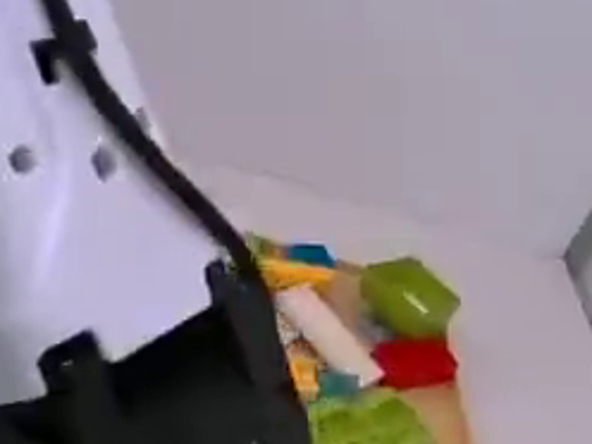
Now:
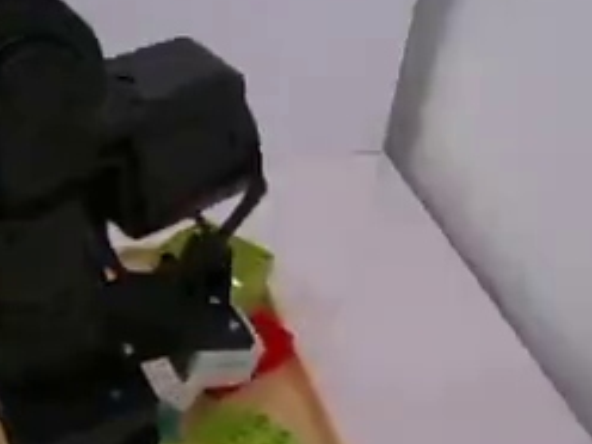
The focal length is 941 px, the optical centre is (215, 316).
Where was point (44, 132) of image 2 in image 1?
moved
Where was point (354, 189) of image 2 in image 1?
[531, 277]
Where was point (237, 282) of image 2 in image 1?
[424, 310]
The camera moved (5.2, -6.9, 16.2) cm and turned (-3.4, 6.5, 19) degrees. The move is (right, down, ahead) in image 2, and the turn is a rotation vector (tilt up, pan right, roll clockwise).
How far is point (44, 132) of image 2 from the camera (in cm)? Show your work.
Match in image 1: it moved, so can't triangulate
Estimated depth ≈ 31.6 cm
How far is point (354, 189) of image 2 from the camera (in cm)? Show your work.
Match in image 1: (531, 277)
Lens distortion: small
Corrected for the turn = (531, 277) rotated by (3.4, -6.5, -19) degrees = (382, 142)
Disparity in y = 142 − 189 = -47 px
Pixels from centre = 142 − 316 = -174 px
Depth = (focal length × move down − pixels from centre × move ahead) / disparity = (941 × (-6.9) − (-174) × 16.2) / (-47) = (-6492.9 − (-2818.8)) / (-47) = -3674.1 / (-47) = 78.2 cm
